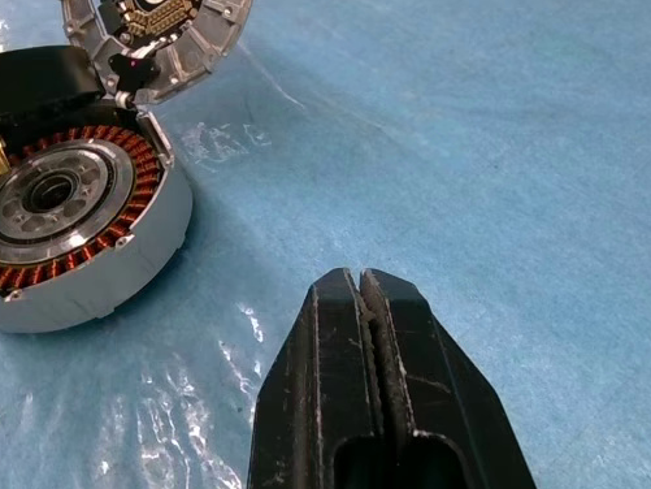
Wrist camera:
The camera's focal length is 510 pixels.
* **farthest of the motor housing located at x=50, y=228 and the spot at pixel x=372, y=291:** the motor housing located at x=50, y=228
* **range to the spot at pixel x=613, y=350:** 6.1 inches
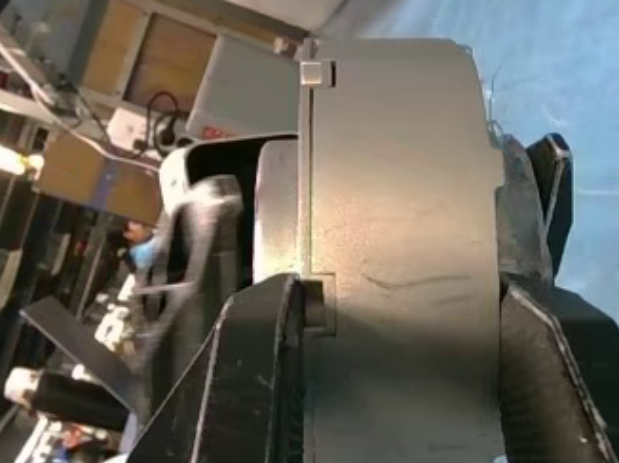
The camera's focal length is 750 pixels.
* **farthest of the spot at pixel x=593, y=283 and the spot at pixel x=509, y=141:** the spot at pixel x=593, y=283
* **range to the spot at pixel x=551, y=205:** 5.5 inches
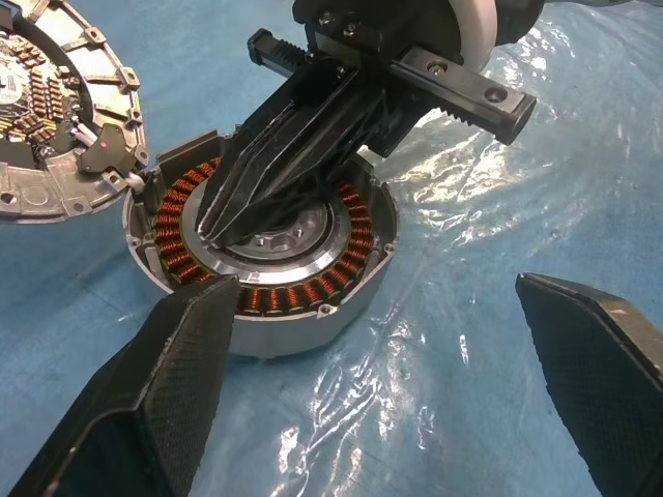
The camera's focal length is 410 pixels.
* **farthest of the spot at pixel x=614, y=428 and the silver hub located at x=295, y=223:** the silver hub located at x=295, y=223
* **range to the spot at pixel x=625, y=150:** 10.9 inches
